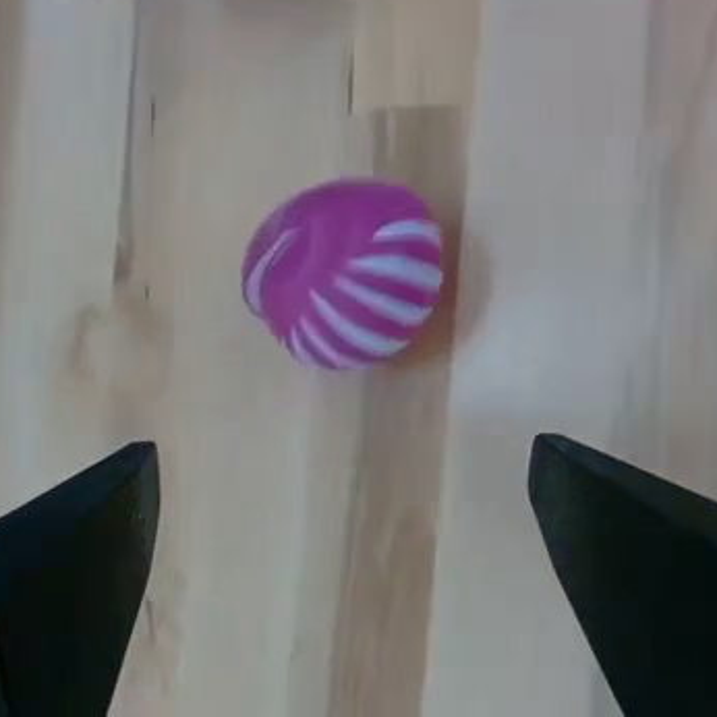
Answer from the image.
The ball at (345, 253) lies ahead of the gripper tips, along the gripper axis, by 6 cm.
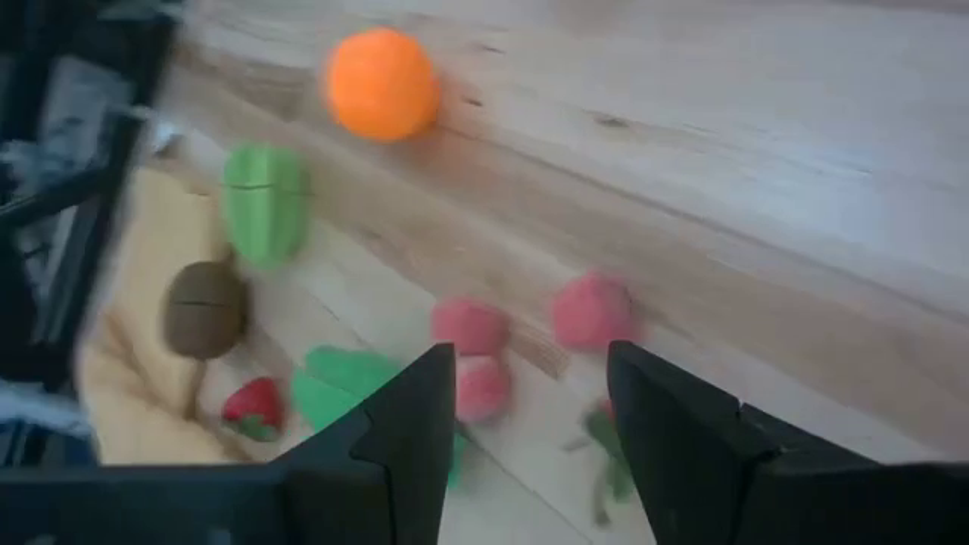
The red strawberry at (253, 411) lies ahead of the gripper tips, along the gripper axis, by 15 cm.
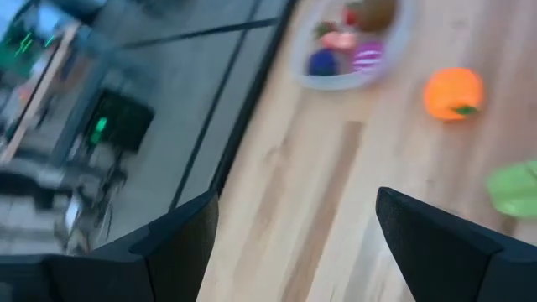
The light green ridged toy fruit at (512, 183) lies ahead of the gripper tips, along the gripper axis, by 12 cm.
